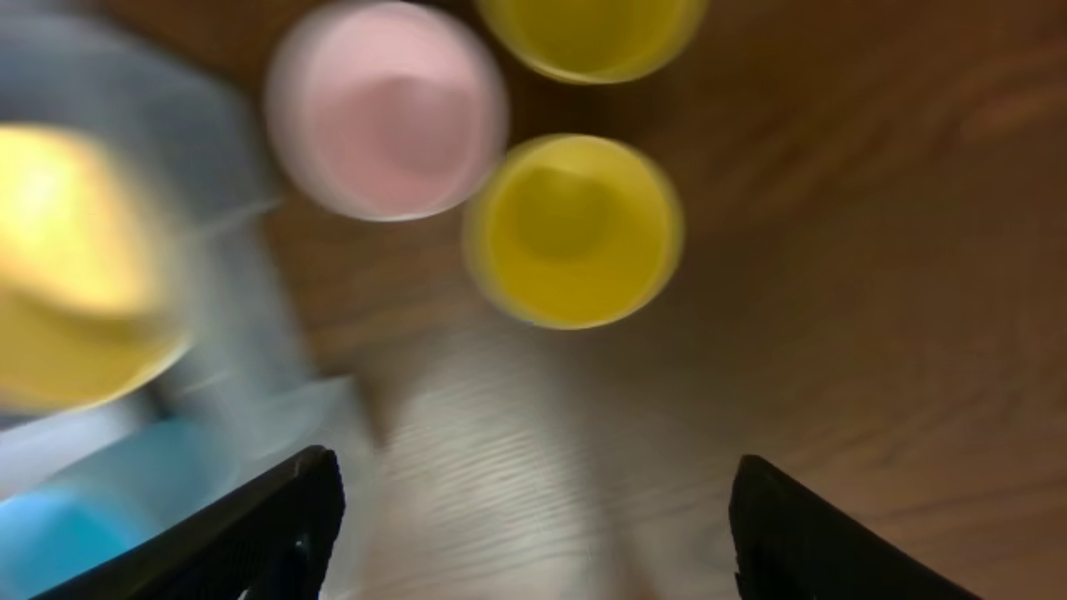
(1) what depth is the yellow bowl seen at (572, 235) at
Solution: approx. 285 mm
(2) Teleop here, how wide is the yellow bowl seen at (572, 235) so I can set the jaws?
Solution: approx. 79 mm
